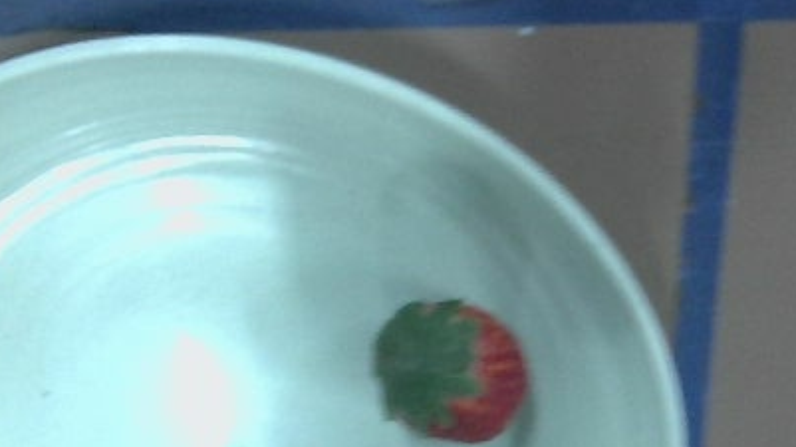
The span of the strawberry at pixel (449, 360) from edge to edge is 31 millimeters.
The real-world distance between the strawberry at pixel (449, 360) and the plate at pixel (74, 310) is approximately 84 millimeters.
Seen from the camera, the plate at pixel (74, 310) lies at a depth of 203 millimeters.
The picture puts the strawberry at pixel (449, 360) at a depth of 186 millimeters.
